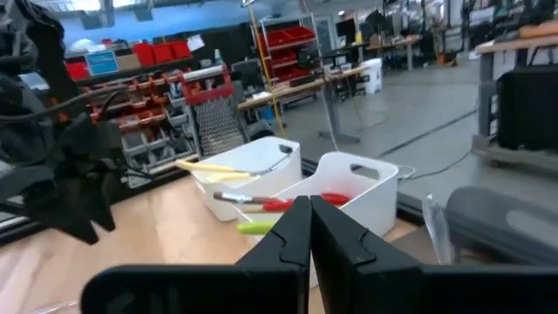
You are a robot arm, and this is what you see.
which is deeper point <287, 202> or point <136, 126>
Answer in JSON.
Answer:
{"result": "point <136, 126>"}
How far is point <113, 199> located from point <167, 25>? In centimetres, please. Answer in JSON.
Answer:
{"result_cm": 409}
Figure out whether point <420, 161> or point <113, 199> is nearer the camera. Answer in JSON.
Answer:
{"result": "point <113, 199>"}
